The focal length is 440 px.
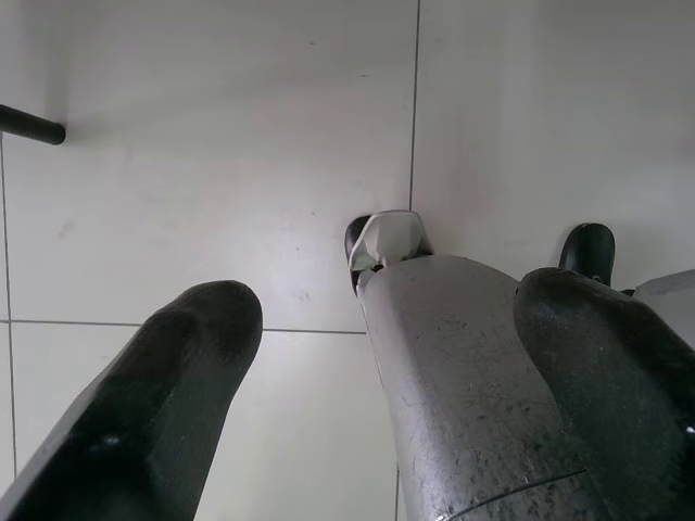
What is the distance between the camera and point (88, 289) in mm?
616

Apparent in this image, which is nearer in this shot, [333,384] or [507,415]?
[507,415]

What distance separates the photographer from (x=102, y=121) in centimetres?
57.9

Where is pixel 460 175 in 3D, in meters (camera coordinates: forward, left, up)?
(0.586, -0.149, 0.111)

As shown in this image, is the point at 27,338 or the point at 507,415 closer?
the point at 507,415

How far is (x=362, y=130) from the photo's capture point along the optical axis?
57.7cm

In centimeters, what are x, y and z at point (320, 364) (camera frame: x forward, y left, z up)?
(62.0, 4.0, -14.8)

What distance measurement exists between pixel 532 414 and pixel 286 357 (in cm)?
54.9

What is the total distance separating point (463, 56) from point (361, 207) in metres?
0.23

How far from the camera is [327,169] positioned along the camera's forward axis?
1.917 ft

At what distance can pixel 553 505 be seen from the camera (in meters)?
0.08

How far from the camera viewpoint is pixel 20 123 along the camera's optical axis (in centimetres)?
51.7

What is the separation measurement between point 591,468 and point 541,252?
1.862 ft

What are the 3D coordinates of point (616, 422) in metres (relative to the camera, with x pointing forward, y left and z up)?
(0.069, -0.042, -0.026)

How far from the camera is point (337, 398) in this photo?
0.62 metres

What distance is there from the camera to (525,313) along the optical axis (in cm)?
9.5

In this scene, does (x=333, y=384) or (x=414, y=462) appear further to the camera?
(x=333, y=384)

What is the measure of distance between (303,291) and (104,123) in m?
0.34

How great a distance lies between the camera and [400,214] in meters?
0.27

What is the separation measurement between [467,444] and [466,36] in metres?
0.57

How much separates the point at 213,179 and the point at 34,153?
0.807 ft
